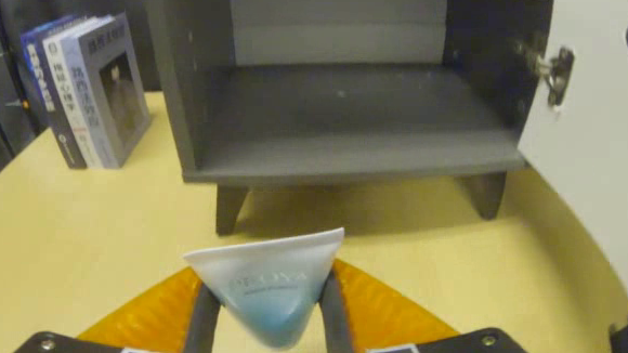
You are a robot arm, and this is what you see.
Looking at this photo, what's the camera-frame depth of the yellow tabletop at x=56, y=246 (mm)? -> From the lens, the yellow tabletop at x=56, y=246 is about 357 mm away.
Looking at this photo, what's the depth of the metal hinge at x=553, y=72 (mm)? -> From the lens, the metal hinge at x=553, y=72 is about 259 mm away.
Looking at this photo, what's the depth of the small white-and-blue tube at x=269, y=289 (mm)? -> From the lens, the small white-and-blue tube at x=269, y=289 is about 123 mm away.
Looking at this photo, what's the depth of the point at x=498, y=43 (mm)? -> From the lens, the point at x=498, y=43 is about 354 mm away.
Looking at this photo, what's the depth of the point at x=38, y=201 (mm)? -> From the lens, the point at x=38, y=201 is about 421 mm away.
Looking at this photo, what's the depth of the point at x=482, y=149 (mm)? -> From the lens, the point at x=482, y=149 is about 323 mm away.
